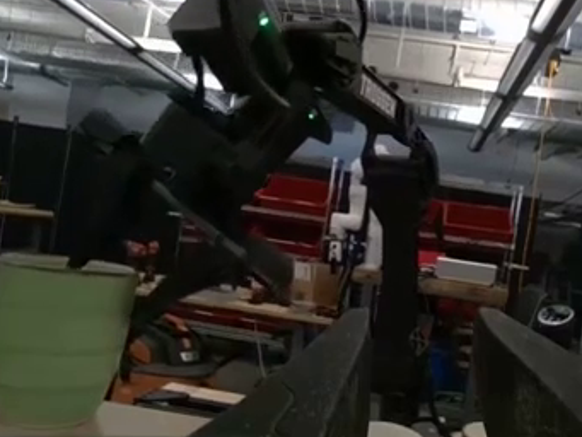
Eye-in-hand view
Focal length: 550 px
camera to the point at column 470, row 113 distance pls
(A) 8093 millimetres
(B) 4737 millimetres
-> (B) 4737 millimetres
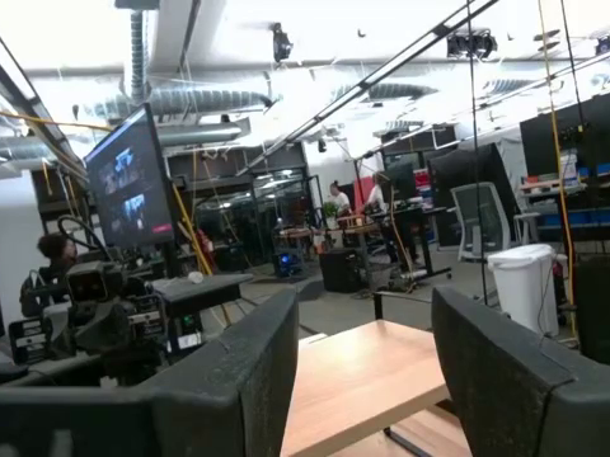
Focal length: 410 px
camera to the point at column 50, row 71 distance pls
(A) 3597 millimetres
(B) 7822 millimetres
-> (A) 3597 millimetres
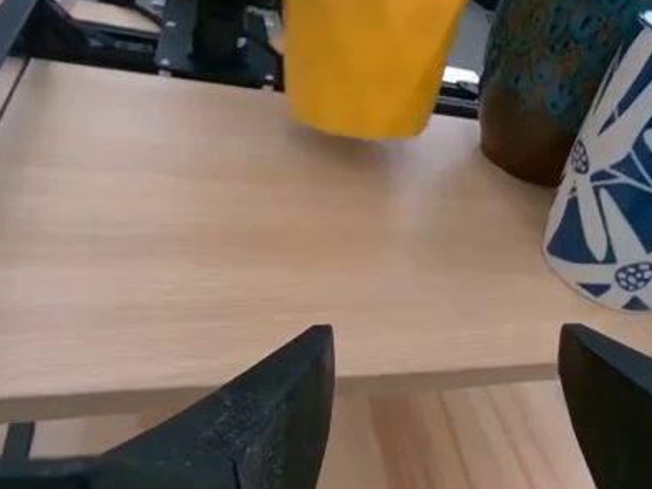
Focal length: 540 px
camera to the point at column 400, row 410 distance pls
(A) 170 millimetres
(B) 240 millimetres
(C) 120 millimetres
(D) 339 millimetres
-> (D) 339 millimetres
